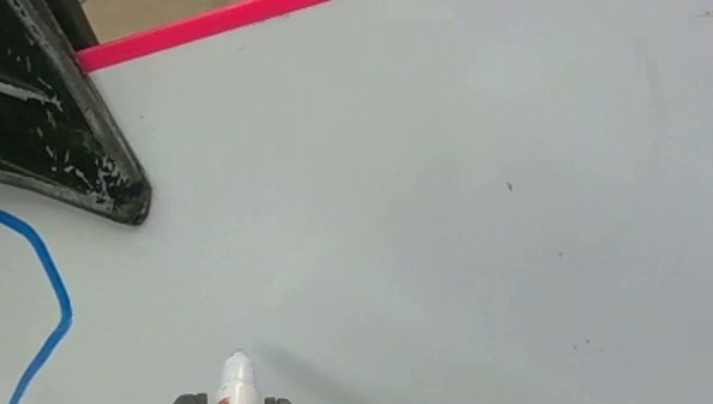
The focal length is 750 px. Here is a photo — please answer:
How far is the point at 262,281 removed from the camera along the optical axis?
0.196 metres

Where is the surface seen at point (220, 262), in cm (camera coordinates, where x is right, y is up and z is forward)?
(-3.6, -1.6, 19.5)

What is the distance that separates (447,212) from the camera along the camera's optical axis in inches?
7.53

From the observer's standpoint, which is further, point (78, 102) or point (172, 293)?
point (172, 293)

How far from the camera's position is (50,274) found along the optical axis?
7.77 inches

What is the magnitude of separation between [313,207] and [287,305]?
0.090ft

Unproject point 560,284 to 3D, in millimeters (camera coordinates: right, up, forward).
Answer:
(50, -21, 194)

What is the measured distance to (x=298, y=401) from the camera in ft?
0.659

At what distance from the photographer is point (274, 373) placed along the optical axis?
0.656 ft

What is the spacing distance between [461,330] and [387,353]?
0.065 feet

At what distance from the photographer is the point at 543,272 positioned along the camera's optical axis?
193 mm

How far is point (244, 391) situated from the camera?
0.420 ft

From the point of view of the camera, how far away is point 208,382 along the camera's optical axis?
7.92 inches

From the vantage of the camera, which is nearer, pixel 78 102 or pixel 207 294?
pixel 78 102

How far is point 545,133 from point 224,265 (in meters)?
0.086

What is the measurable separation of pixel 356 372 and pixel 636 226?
78 millimetres
